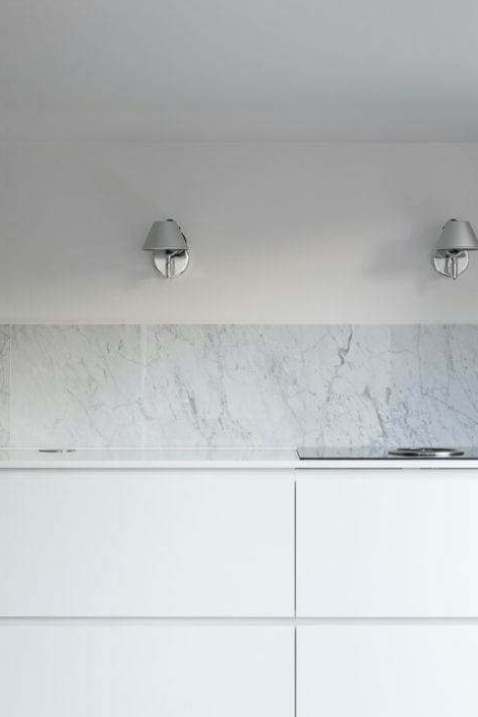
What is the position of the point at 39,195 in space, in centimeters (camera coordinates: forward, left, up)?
(397, 78, 64)

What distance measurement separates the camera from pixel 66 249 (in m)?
3.96

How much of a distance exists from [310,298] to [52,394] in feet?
3.51

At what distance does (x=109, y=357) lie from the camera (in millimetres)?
3915

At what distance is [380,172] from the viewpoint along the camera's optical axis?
393 centimetres

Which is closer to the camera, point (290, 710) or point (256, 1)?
point (256, 1)

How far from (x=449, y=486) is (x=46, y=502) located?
1.29m

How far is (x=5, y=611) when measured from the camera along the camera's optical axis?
3.18 metres

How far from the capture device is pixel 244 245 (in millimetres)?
3935

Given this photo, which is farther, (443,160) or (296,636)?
(443,160)

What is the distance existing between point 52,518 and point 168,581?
42 cm

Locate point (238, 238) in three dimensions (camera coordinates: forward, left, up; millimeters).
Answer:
(3936, 1, 470)

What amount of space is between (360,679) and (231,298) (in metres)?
1.54

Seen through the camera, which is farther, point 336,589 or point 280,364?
point 280,364

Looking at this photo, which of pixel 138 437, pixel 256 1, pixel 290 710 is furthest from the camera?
pixel 138 437

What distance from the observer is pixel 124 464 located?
10.5 ft

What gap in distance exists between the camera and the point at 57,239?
396 cm

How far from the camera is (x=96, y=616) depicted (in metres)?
3.17

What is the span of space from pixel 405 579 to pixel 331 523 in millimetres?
294

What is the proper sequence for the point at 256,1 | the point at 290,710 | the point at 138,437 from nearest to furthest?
the point at 256,1 < the point at 290,710 < the point at 138,437

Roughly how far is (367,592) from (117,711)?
87 cm

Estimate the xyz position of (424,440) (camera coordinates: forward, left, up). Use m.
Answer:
(3.86, -0.72, -0.32)

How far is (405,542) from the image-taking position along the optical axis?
3157mm
